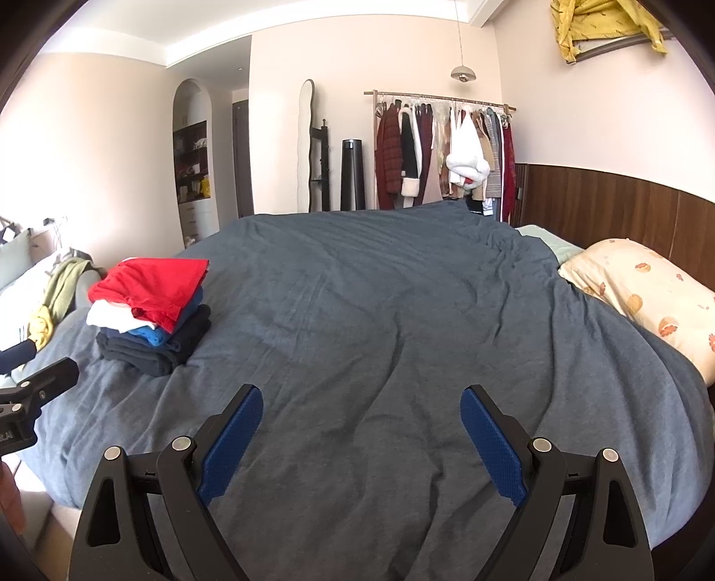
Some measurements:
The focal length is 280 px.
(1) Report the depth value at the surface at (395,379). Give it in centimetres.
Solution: 40 centimetres.
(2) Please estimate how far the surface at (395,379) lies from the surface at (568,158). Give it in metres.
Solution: 1.46 metres.
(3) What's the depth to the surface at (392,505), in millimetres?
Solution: 218 millimetres.
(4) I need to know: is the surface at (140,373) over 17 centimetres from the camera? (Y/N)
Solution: Y.
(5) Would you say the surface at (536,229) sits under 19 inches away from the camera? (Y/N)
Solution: N.
